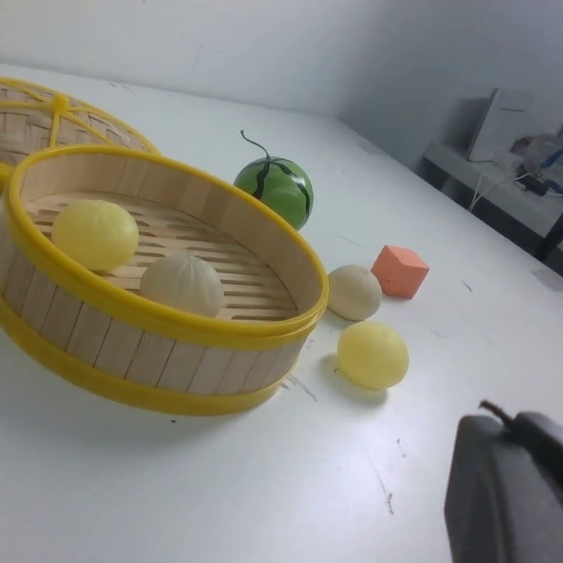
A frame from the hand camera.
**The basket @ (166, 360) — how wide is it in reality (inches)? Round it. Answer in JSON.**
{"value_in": 8}

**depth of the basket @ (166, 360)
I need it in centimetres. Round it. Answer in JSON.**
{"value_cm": 40}

